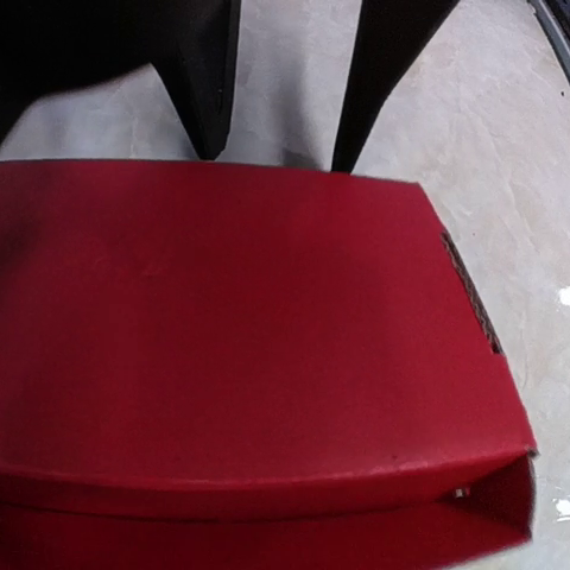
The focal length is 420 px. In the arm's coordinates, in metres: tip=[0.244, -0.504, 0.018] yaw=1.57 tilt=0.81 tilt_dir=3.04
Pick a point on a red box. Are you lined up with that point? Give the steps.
Red box: at (139, 365)
Going straight down, the gripper lands at: (239, 493)
Gap right in the image ~ -0.019 m
Gap up in the image ~ 0.026 m
Image right, in the arm's axes = (cos(yaw), sin(yaw)) = (cos(1.57), sin(1.57)) = (0.001, 1.000)
Image up, in the arm's axes = (-sin(yaw), cos(yaw)) = (-1.000, 0.001)
Move = gap right * image right + gap up * image up = -0.019 * (0.001, 1.000) + 0.026 * (-1.000, 0.001) = (-0.026, -0.019) m
Target = tip + move = (0.244, -0.504) + (-0.026, -0.019) = (0.218, -0.523) m
Distance to move = sqrt((-0.026)**2 + (-0.019)**2) = 0.032 m
Lined up (within 0.02 m)? 0.032 >= 0.02, so no
